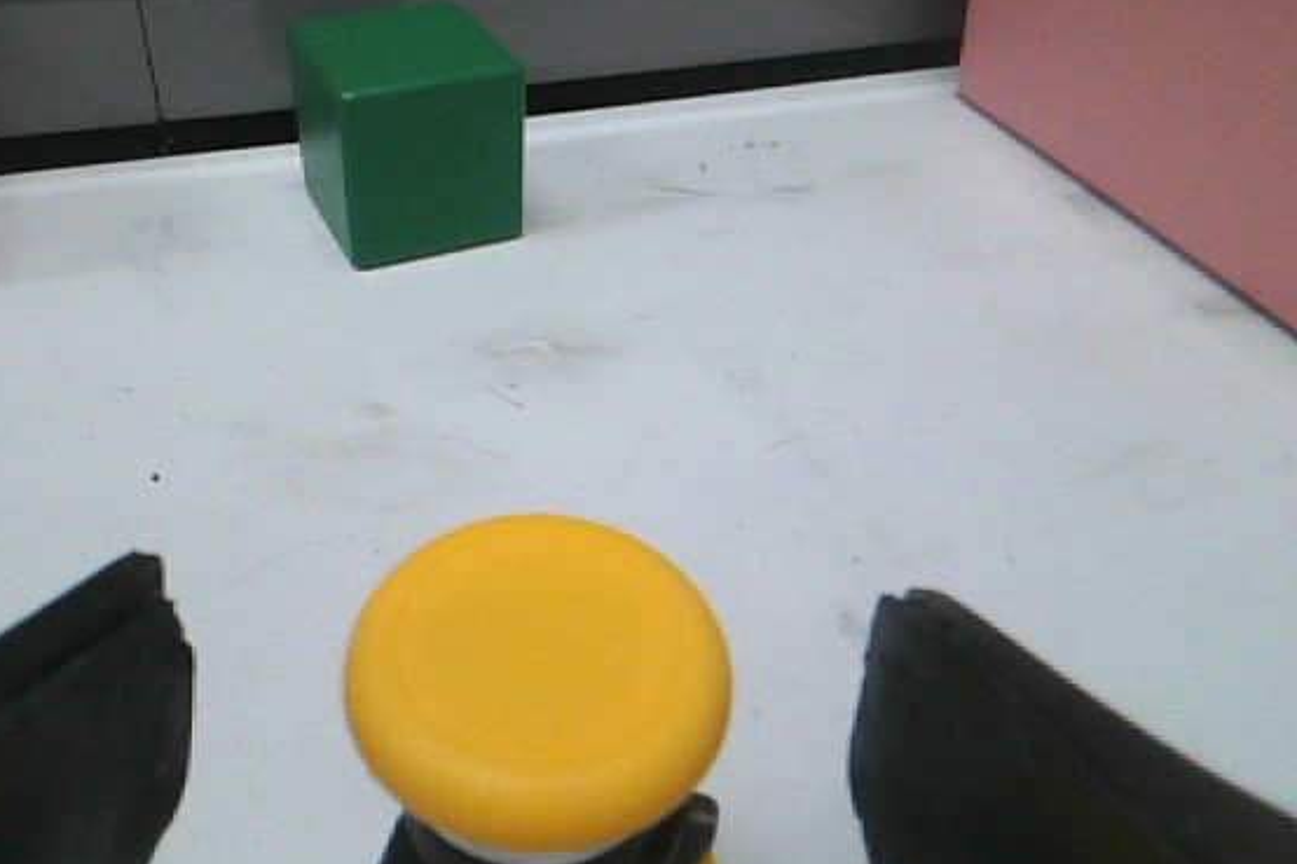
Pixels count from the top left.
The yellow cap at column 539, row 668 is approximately 3.6 cm in width.
